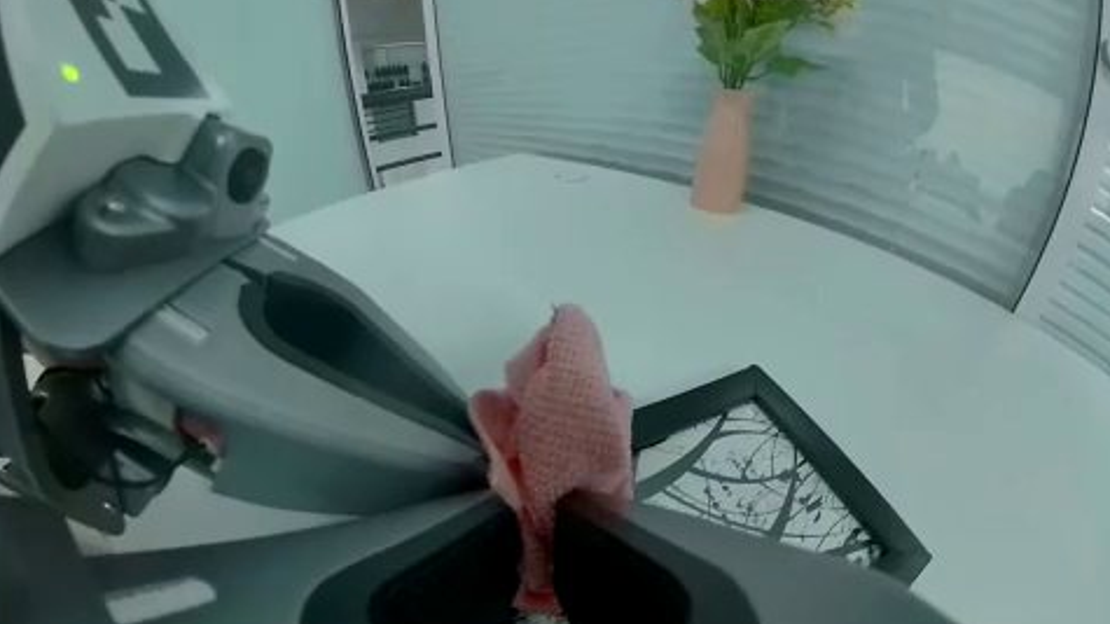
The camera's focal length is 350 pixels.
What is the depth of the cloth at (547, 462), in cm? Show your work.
True size ≈ 4.4 cm
Edges: (489, 477), (630, 443)
Size in pixels = √((630 − 489)² + (477 − 443)²) = 145 px
Depth = focal length × true size ÷ size in pixels = 350 × 4.4 ÷ 145 = 10.6 cm
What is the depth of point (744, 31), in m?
0.214
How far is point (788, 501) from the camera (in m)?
0.106
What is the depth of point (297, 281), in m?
0.108
